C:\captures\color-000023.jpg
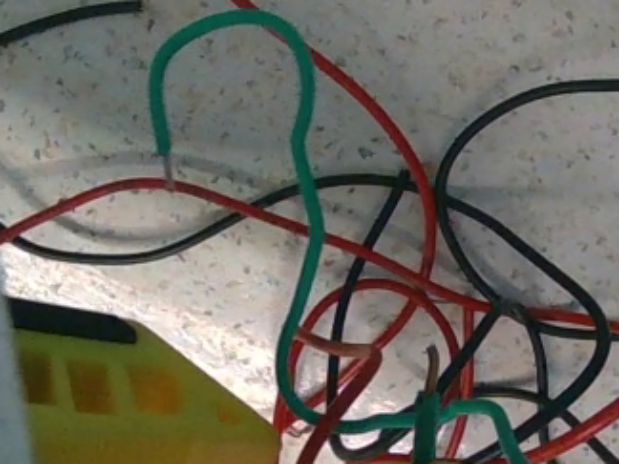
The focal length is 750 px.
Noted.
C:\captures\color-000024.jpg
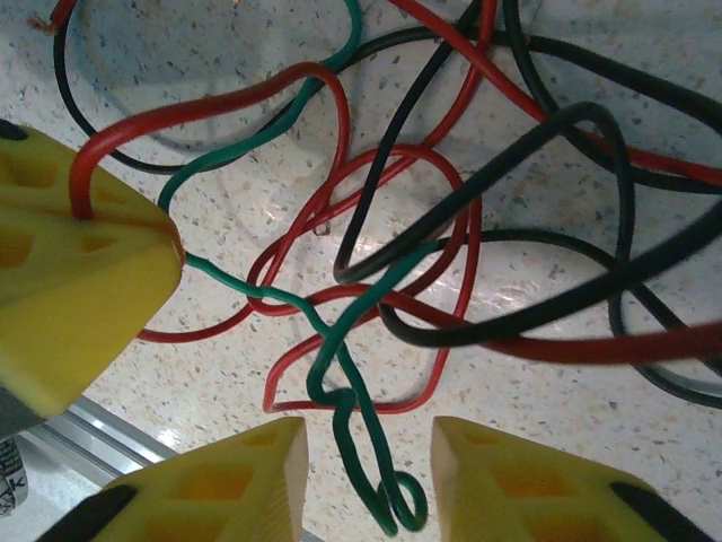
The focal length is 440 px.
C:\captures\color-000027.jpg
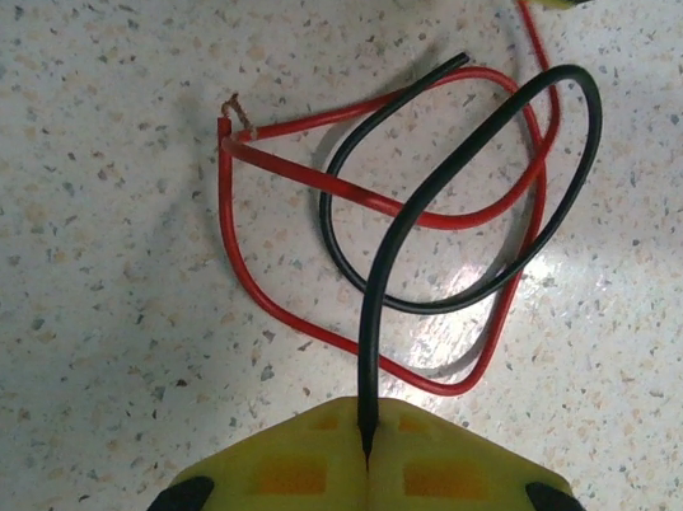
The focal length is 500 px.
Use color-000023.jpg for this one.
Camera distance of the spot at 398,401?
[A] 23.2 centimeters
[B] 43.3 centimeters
[A]
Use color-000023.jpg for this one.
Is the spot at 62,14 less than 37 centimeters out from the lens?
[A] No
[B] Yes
[B]
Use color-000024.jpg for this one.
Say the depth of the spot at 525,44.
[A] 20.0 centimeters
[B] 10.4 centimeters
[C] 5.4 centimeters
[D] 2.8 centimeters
[B]
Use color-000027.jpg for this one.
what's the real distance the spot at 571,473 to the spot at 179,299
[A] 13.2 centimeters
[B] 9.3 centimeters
[A]
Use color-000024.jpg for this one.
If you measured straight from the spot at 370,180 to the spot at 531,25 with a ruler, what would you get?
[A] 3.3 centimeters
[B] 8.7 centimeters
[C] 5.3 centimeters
[C]
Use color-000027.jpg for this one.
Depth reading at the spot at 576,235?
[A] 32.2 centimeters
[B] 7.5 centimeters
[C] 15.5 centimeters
[C]
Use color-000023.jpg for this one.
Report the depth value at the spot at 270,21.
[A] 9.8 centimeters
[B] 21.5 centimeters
[B]
